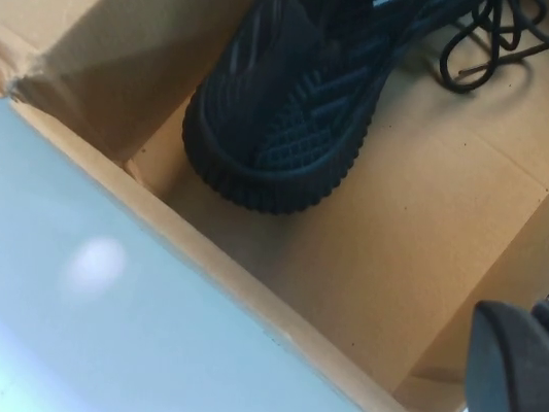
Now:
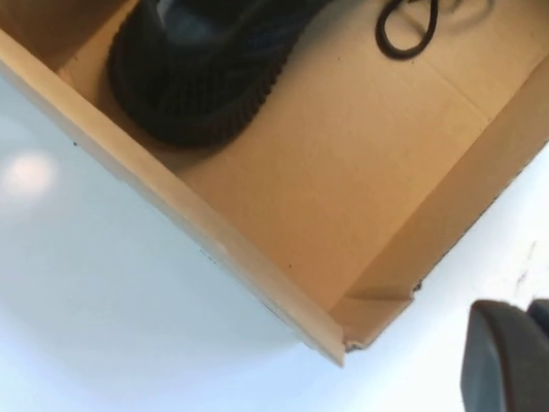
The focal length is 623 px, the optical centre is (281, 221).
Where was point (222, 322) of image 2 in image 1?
[288, 400]
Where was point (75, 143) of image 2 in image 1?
[141, 226]
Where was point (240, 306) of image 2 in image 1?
[305, 383]
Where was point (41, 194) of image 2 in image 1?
[110, 277]
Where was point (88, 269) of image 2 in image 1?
[155, 349]
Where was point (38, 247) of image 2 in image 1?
[107, 329]
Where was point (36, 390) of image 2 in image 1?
out of view
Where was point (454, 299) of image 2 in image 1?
hidden
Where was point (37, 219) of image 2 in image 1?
[106, 302]
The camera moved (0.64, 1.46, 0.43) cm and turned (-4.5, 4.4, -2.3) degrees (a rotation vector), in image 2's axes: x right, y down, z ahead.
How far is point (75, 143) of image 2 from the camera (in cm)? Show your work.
In image 1: (141, 226)
Lens distortion: small
Corrected for the turn = (141, 226) rotated by (4.5, -4.4, 2.3) degrees = (90, 170)
Parallax in y = 170 − 143 = 27 px
Pixels from centre = 170 − 221 = -51 px
Depth = (focal length × move down − pixels from centre × move ahead) / parallax = (623 × 1.46 − (-51) × 0.43) / 27 = (909.58 − (-21.93)) / 27 = 931.51 / 27 = 34.5 cm
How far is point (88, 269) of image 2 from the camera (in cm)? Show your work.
In image 1: (155, 349)
Lens distortion: small
Corrected for the turn = (155, 349) rotated by (4.5, -4.4, 2.3) degrees = (102, 295)
Parallax in y = 295 − 269 = 26 px
Pixels from centre = 295 − 221 = 74 px
Depth = (focal length × move down − pixels from centre × move ahead) / parallax = (623 × 1.46 − 74 × 0.43) / 26 = (909.58 − 31.82) / 26 = 877.76 / 26 = 33.8 cm
